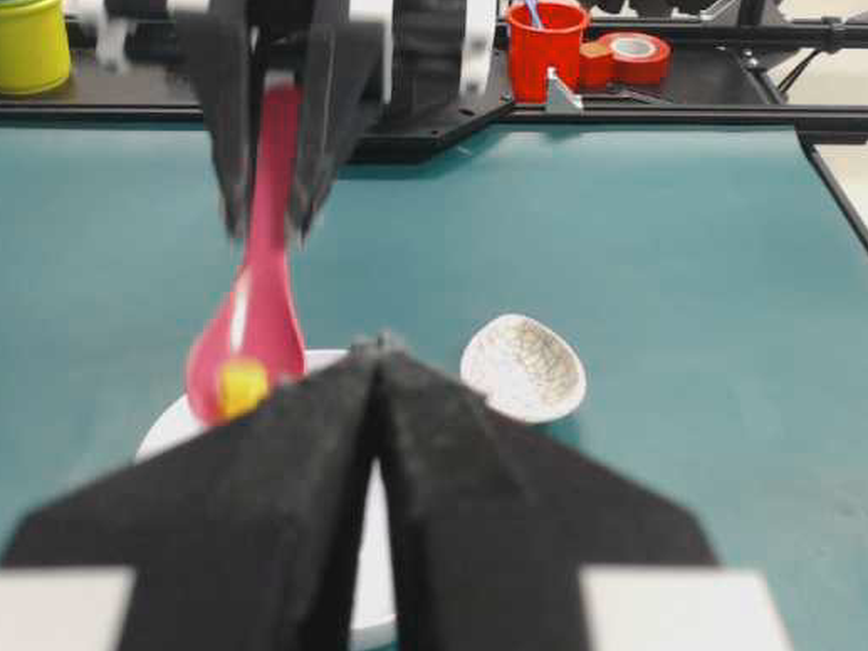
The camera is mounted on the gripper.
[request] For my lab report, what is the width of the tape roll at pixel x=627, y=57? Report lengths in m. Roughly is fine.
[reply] about 0.05 m
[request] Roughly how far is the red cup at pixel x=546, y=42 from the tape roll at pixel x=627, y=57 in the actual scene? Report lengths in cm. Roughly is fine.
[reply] about 8 cm
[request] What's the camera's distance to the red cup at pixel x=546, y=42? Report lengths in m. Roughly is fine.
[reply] about 0.79 m
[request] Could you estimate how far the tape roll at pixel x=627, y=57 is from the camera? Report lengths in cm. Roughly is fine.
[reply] about 83 cm
